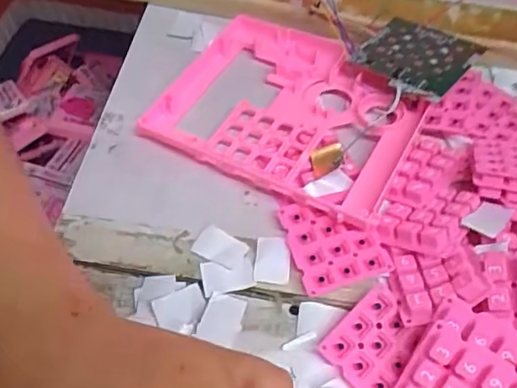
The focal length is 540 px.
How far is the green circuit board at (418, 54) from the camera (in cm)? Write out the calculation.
Endpoints: (351, 60), (484, 48)
Actual span ~ 9.1 cm
Apparent span = sqrt((484 - 351)**2 + (60 - 48)**2) = 134 px
Distance from the camera = focal length * actual span / apparent span = 540 * 9.1 / 134 = 36.7 cm
